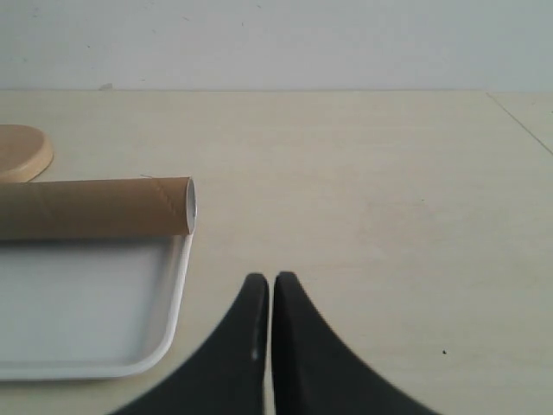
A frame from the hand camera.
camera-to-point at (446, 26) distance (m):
0.610
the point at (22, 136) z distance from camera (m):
0.493
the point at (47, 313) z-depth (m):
0.323
